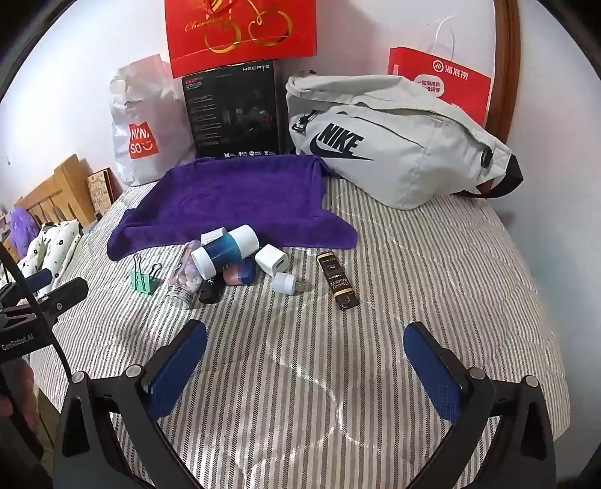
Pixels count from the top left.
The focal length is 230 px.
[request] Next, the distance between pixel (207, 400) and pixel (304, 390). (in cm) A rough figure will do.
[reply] 9 centimetres
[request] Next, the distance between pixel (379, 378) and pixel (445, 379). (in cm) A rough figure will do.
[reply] 14 centimetres
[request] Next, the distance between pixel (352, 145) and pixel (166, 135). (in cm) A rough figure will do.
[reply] 40 centimetres
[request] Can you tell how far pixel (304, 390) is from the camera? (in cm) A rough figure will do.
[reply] 19 centimetres
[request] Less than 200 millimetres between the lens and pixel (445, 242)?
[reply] nope
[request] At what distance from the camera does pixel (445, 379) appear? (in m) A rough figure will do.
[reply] 0.06 metres
